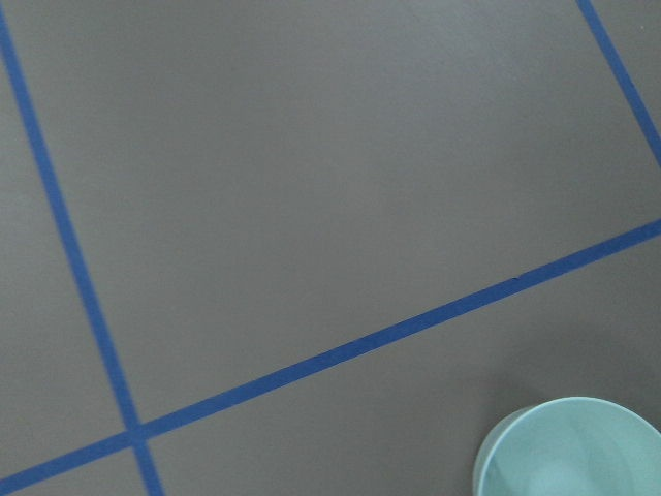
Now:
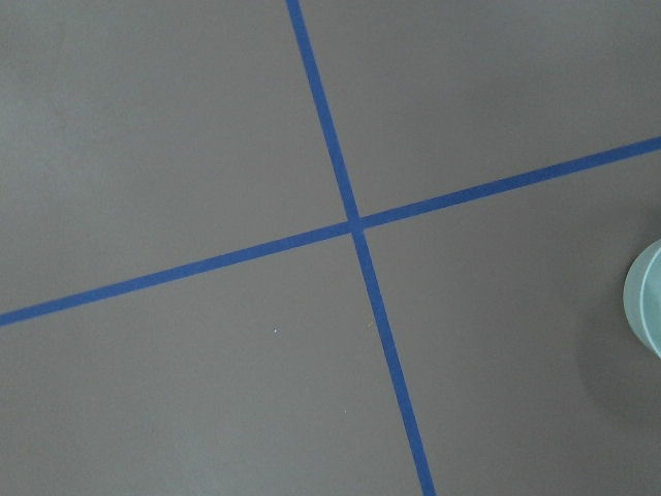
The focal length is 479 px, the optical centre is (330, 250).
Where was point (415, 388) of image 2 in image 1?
out of view
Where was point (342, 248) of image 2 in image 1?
[121, 468]
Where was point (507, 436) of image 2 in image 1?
out of view
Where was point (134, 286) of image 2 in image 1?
out of view
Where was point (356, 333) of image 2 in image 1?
out of view
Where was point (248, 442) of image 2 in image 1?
out of view
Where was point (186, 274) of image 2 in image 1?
out of view
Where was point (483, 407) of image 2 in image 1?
out of view
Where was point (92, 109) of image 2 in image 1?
out of view
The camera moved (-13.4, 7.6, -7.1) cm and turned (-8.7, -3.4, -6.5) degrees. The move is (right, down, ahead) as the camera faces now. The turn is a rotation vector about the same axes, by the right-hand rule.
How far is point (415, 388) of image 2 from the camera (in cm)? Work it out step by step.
Match in image 1: out of view, so can't triangulate
Depth by eye ≈ 39.1 cm
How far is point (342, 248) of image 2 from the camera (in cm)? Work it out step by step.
Match in image 1: (121, 468)
Lens distortion: small
With the camera's turn undone = (121, 468) rotated by (8.7, 3.4, 6.5) degrees = (146, 360)
Parallax in x = 146 − 342 = -196 px
Pixels from centre = 146 − 330 = -184 px
Depth = (focal length × move right − pixels from centre × move ahead) ÷ parallax = (479 × (-13.4) − (-184) × (-7.1)) ÷ (-196) = (-6418.6 − 1306.4) ÷ (-196) = -7725 ÷ (-196) = 39.4 cm
